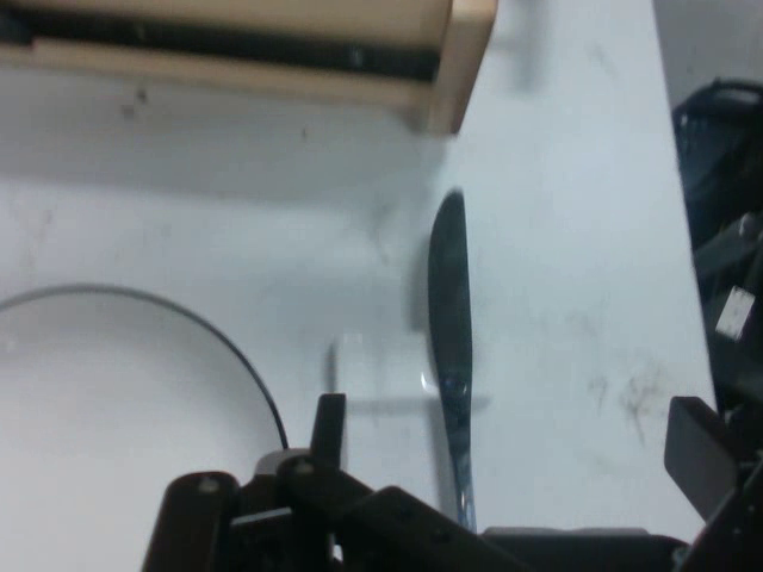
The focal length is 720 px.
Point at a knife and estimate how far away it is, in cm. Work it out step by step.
Pixel: (448, 304)
Endpoints: (435, 362), (471, 360)
Size in the image = sqrt((471 - 435)**2 + (362 - 360)**2) = 36 px
Physical size ~ 1.5 cm
Depth = focal length * physical size / size in the image = 720 * 1.5 / 36 = 30.0 cm
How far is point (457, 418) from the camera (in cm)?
30.3
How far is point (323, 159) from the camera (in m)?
0.348
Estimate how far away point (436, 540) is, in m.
0.103
